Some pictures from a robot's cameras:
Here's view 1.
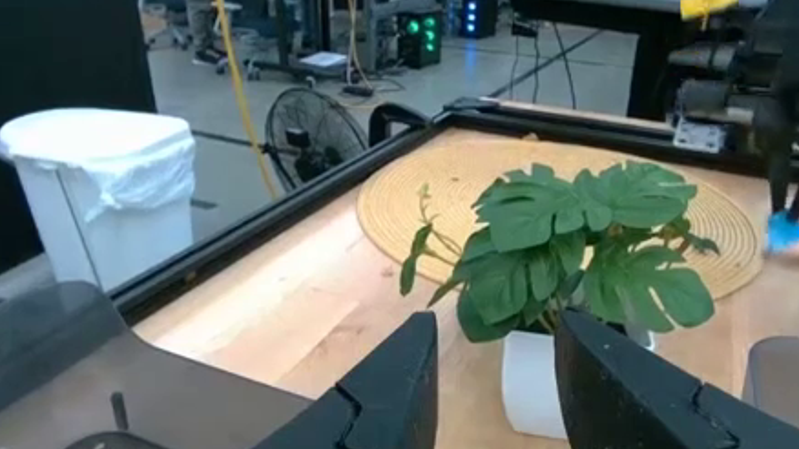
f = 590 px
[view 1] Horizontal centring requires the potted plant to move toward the left.
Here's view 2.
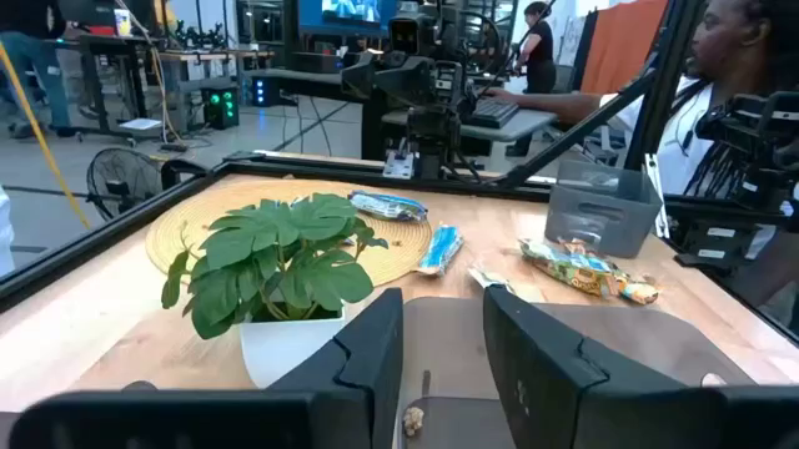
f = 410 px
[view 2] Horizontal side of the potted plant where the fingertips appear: right
